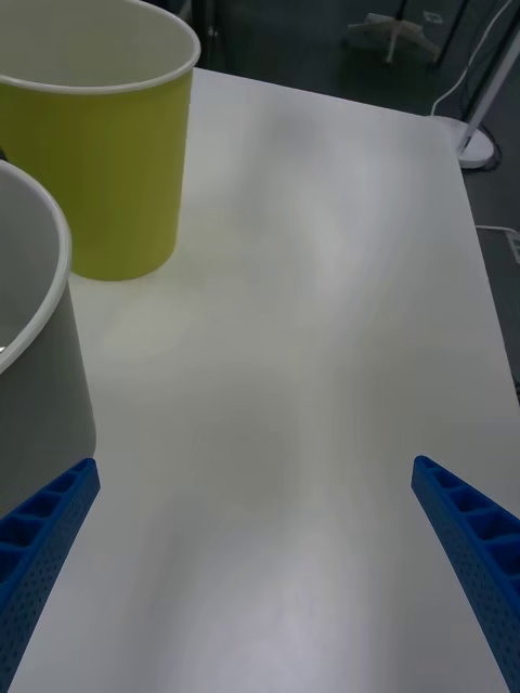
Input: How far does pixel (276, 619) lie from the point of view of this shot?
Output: about 334 mm
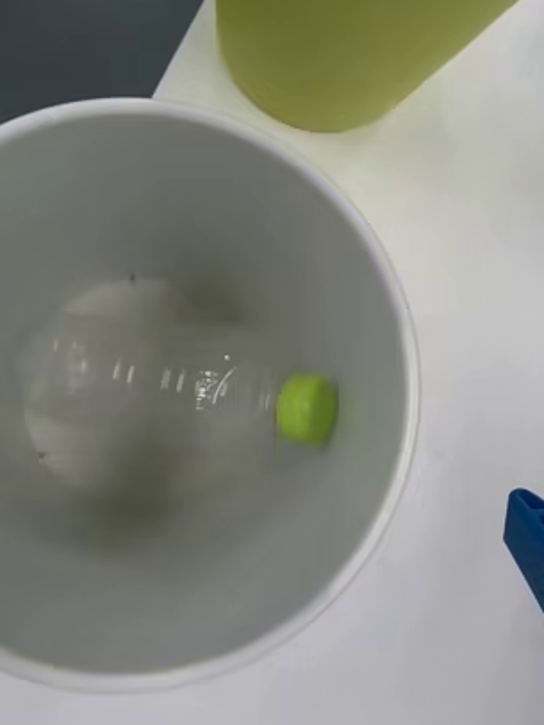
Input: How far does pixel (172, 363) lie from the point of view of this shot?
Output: about 475 mm
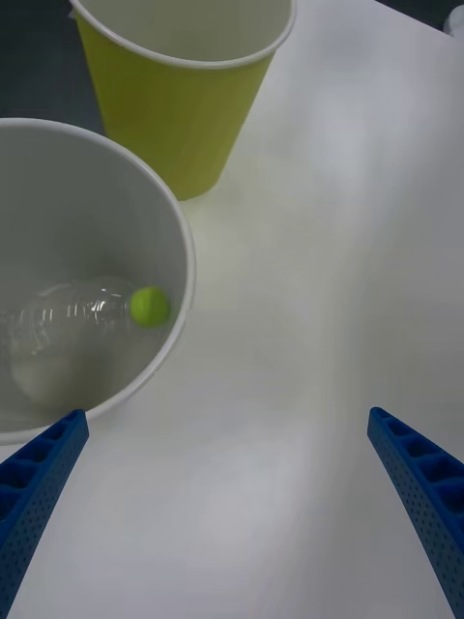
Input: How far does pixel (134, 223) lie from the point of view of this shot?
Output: about 323 mm
